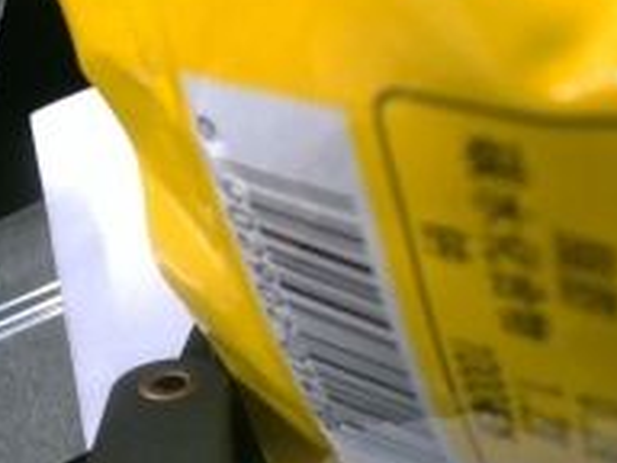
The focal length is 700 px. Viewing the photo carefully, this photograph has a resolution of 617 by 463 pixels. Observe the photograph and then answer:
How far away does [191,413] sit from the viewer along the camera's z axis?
0.07 m

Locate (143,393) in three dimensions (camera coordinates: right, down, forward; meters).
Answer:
(-0.018, 0.018, 0.077)

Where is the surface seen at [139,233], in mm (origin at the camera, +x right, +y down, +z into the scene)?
(-68, 1, 288)

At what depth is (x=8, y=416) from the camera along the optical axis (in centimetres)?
107.1

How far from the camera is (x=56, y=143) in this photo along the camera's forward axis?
13.65 inches

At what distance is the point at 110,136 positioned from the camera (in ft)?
1.11

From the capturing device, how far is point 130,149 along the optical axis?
1.075ft

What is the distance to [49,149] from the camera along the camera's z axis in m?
0.34

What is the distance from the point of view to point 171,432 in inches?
2.80

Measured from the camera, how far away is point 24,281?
49.96 inches

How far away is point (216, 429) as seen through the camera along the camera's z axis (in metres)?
0.07
